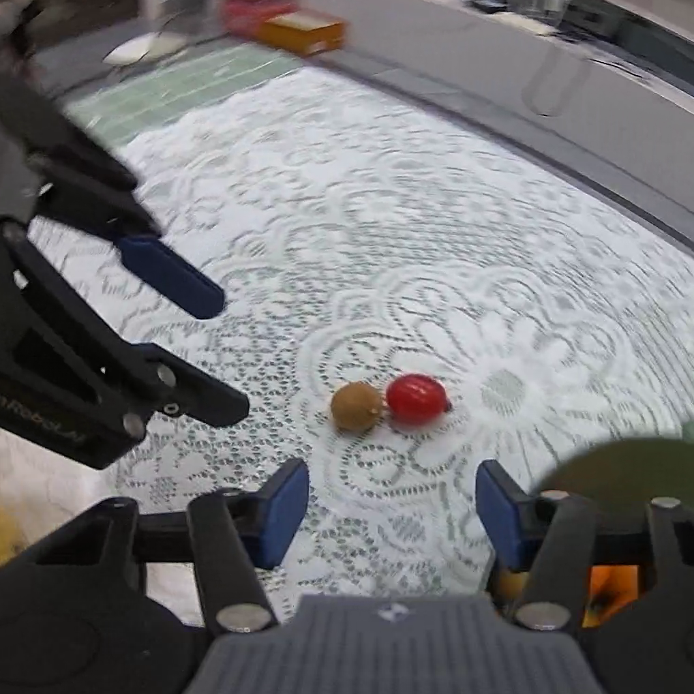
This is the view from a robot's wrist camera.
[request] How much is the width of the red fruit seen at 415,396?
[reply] 1.2 inches.
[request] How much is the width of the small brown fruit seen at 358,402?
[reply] 1.1 inches.
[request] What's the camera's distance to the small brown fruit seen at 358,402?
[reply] 11.0 inches.
